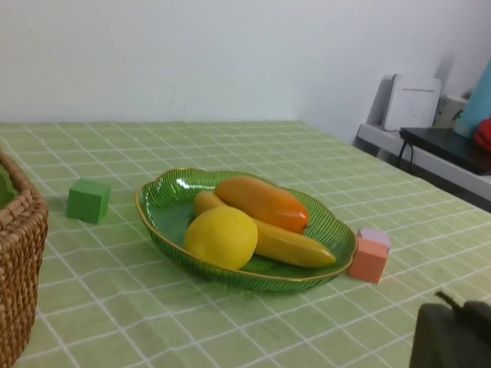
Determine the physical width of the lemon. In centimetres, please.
6.7 centimeters
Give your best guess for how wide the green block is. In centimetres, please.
4.2 centimeters
